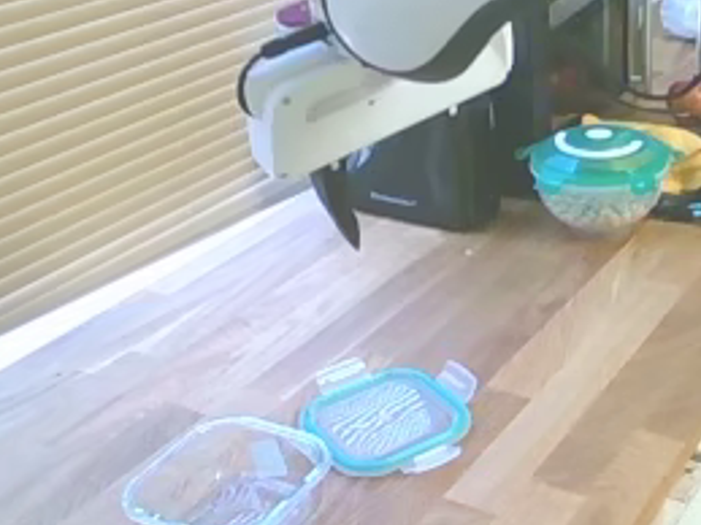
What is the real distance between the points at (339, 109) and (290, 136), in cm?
3.7
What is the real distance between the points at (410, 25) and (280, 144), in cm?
19.6
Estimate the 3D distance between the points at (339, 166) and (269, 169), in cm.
5.9
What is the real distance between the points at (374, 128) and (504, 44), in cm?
11.1
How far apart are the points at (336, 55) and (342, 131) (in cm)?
5.4
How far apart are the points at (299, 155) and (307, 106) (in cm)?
3.4
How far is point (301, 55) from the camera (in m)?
0.669
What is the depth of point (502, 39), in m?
0.746
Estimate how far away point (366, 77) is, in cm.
69.7
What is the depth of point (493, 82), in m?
0.771
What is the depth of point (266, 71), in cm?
66.0
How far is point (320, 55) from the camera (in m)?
0.675
